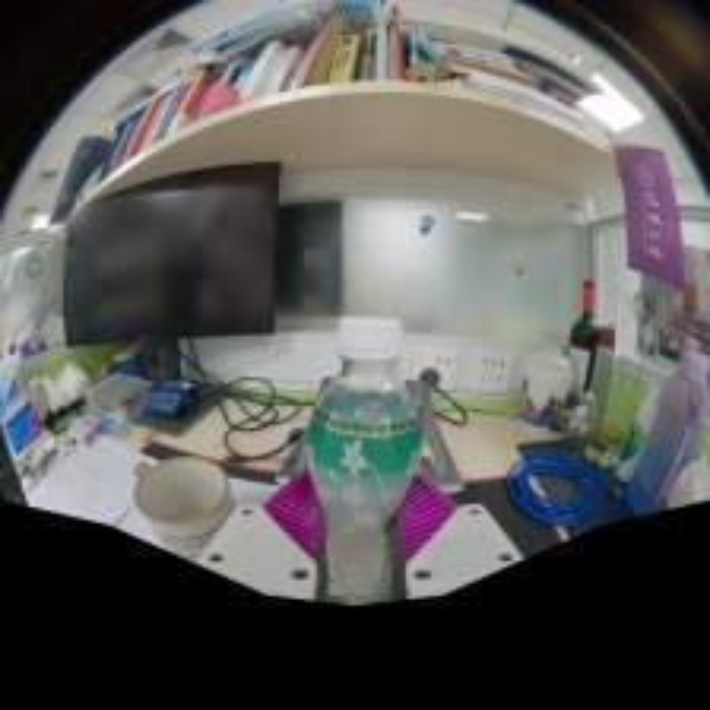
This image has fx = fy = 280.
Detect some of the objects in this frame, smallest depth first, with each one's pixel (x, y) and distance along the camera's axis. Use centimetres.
- white ceramic mug: [185, 502], 19.8 cm
- white jar: [546, 375], 37.7 cm
- dark wine bottle: [584, 337], 38.6 cm
- black computer monitor: [191, 255], 40.3 cm
- black cable: [429, 375], 47.6 cm
- black cable: [271, 416], 48.6 cm

